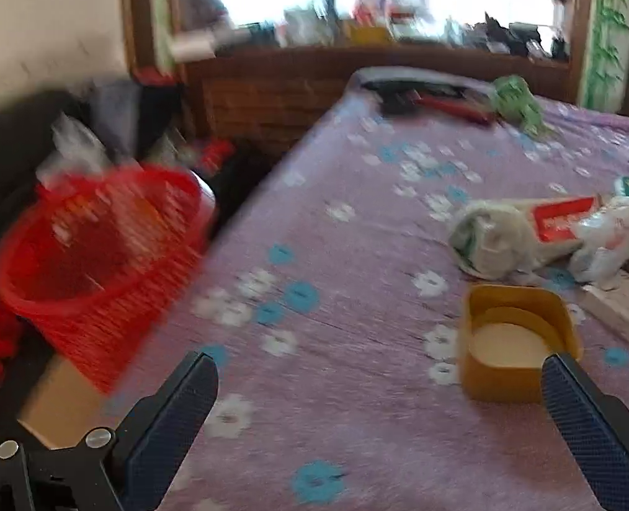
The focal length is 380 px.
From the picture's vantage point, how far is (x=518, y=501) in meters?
0.13

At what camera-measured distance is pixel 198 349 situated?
0.22 meters

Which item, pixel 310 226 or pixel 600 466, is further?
pixel 310 226

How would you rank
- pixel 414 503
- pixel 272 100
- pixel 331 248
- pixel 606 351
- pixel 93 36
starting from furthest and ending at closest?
1. pixel 93 36
2. pixel 272 100
3. pixel 331 248
4. pixel 606 351
5. pixel 414 503

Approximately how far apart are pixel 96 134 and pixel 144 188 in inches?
34.61

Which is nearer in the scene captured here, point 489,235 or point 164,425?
point 164,425

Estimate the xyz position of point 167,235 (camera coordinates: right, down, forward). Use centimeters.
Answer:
(-15.0, -1.9, 36.7)

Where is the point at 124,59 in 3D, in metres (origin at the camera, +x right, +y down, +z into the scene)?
(-0.771, -0.733, 1.210)

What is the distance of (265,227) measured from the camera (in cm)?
32.4

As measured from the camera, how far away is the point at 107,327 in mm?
233

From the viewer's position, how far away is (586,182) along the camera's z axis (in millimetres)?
372

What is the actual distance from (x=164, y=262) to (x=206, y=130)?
3.715 feet

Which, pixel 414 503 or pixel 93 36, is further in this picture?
pixel 93 36

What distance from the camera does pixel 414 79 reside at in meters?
0.66

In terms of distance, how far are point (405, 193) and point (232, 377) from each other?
24.8 centimetres

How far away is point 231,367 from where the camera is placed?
8.15 inches

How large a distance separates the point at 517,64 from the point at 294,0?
73.4 cm

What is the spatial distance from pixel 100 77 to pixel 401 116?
4.496ft

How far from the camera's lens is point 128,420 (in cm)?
7.6

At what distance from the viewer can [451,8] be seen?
34.44 inches

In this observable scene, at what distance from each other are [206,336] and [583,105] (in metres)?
1.22

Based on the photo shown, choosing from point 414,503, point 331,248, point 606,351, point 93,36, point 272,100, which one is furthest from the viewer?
point 93,36

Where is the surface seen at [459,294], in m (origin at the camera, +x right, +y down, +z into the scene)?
(0.098, 0.027, 0.246)
